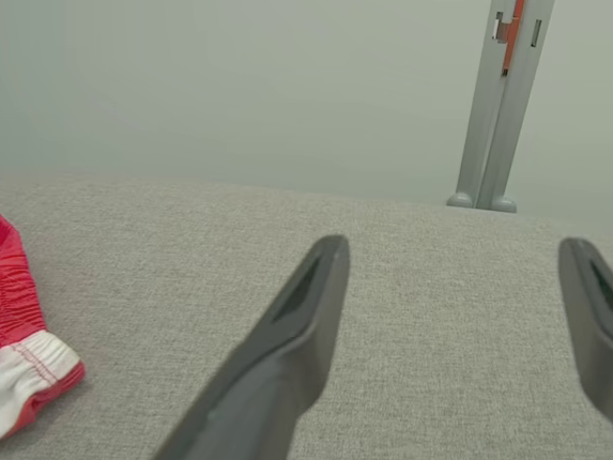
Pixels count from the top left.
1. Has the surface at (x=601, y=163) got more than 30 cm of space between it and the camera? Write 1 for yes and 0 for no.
1
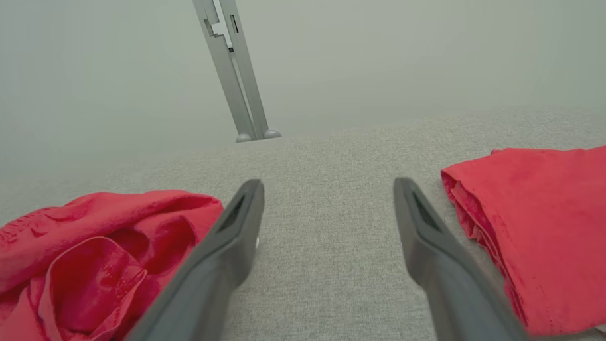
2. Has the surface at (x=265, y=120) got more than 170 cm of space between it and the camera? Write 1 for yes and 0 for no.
0
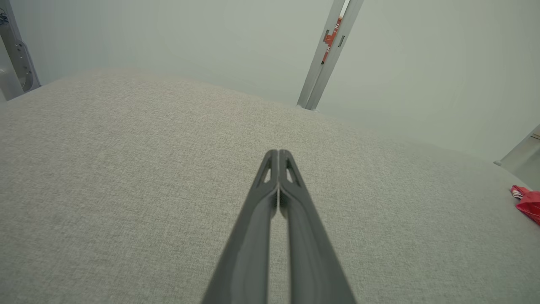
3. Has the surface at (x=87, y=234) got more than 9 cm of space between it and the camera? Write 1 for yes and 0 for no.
1
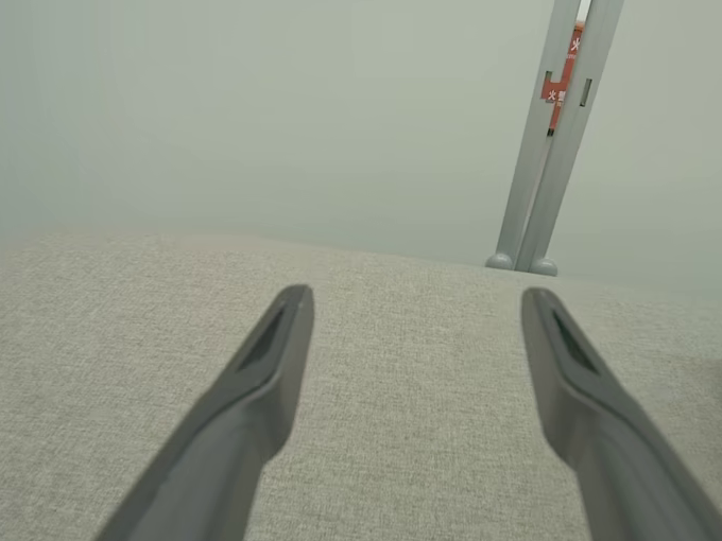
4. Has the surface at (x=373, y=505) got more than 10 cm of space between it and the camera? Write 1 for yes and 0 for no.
1
